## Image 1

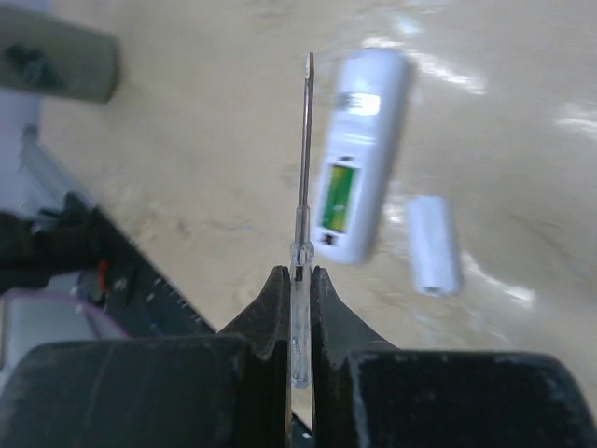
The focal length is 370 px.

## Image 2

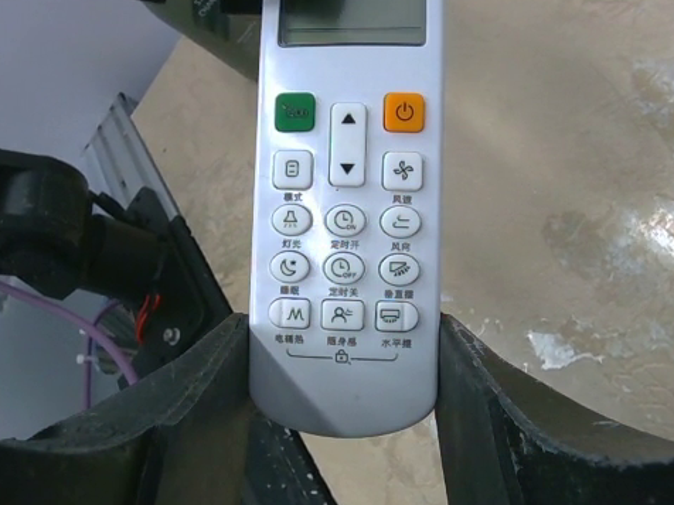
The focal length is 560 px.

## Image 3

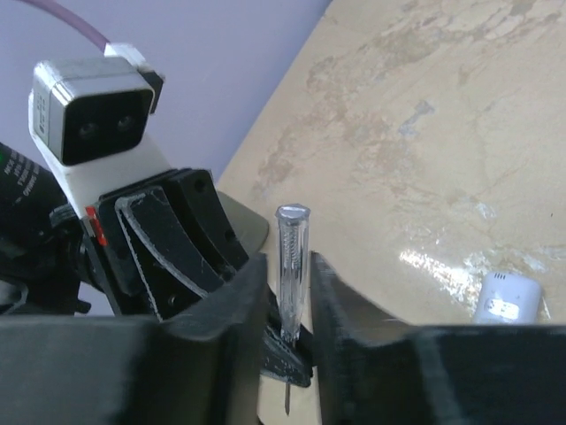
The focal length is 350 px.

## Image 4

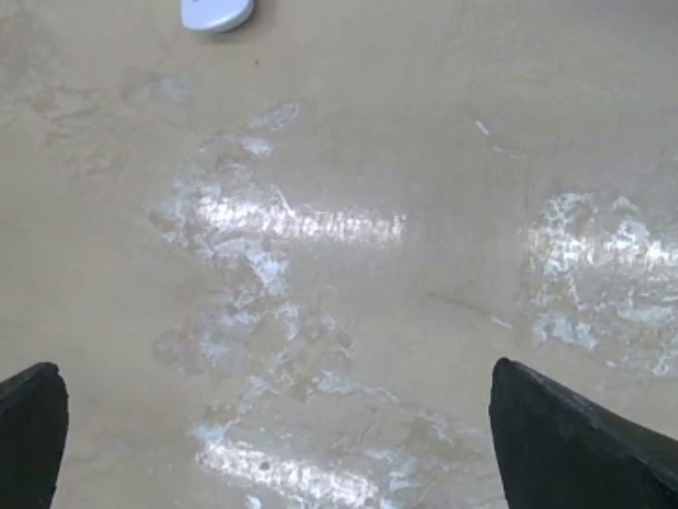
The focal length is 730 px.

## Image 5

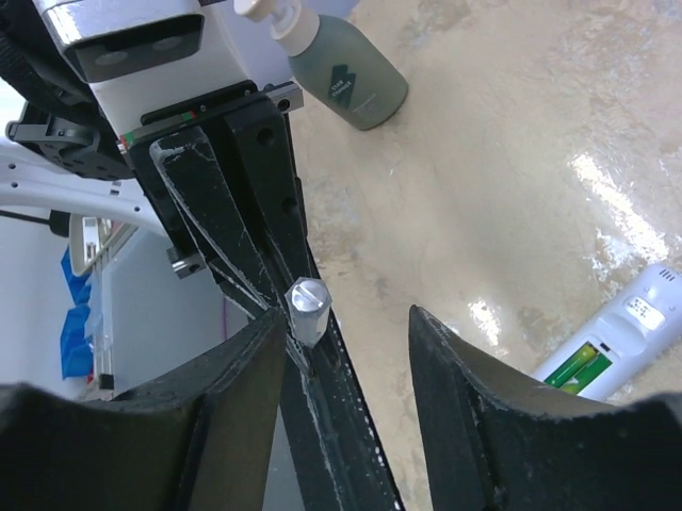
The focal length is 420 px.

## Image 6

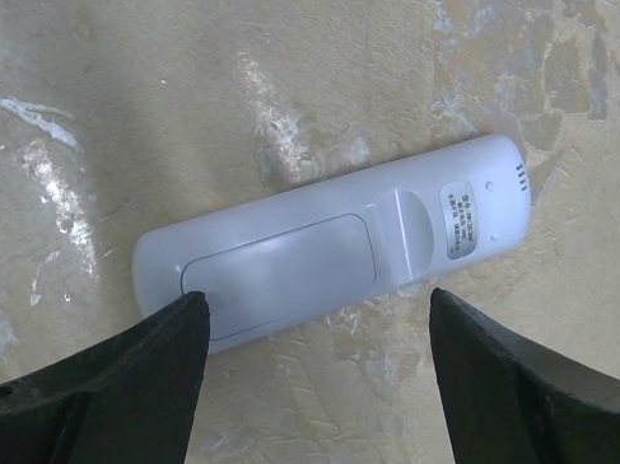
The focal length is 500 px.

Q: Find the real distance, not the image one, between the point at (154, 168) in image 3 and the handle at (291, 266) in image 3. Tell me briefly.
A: Around 102 millimetres, point to point.
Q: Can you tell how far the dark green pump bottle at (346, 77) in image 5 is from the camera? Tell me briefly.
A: 439 millimetres or so.
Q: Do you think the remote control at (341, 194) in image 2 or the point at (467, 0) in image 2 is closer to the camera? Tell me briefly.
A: The nearer one is the remote control at (341, 194) in image 2.
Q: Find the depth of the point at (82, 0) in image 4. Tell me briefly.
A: Close to 485 millimetres.
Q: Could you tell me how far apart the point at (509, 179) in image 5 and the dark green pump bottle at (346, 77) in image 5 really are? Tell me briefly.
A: Somewhere around 198 millimetres.
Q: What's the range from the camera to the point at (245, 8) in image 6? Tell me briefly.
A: Looks like 157 millimetres.
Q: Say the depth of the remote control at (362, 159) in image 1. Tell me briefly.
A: Maybe 232 millimetres.
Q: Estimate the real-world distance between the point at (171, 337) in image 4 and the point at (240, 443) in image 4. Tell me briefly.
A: Around 76 millimetres, point to point.
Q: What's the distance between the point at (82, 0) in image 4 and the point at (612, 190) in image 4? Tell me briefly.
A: It's about 356 millimetres.
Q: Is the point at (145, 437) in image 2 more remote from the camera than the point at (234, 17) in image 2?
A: Nope.
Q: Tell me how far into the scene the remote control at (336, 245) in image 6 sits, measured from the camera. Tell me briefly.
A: Looks like 162 millimetres.
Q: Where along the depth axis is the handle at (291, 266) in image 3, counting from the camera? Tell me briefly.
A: About 137 millimetres.
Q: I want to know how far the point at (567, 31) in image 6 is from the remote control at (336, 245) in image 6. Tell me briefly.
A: They're about 124 millimetres apart.
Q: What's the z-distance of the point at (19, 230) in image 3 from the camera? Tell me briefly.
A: Maybe 198 millimetres.
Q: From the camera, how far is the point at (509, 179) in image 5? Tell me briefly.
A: About 393 millimetres from the camera.
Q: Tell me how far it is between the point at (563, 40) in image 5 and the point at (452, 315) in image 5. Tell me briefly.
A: My estimate is 280 millimetres.
